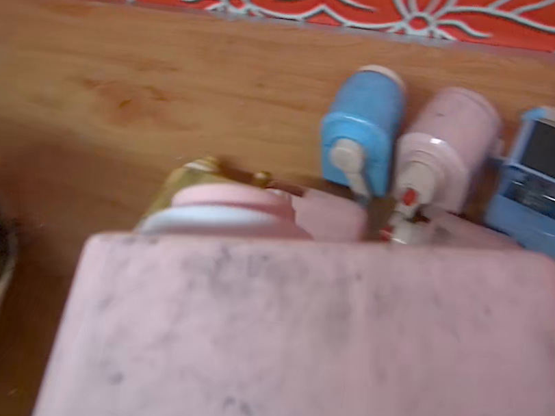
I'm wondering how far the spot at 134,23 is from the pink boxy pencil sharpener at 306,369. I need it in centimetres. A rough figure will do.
They're about 60 cm apart.
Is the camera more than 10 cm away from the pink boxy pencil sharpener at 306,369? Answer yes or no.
no
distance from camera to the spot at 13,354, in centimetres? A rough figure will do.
Maybe 36 cm.
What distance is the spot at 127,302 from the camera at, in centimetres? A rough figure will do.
It's roughly 7 cm from the lens.
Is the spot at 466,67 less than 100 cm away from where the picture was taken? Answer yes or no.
yes
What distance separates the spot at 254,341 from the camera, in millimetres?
It's 62 mm away.
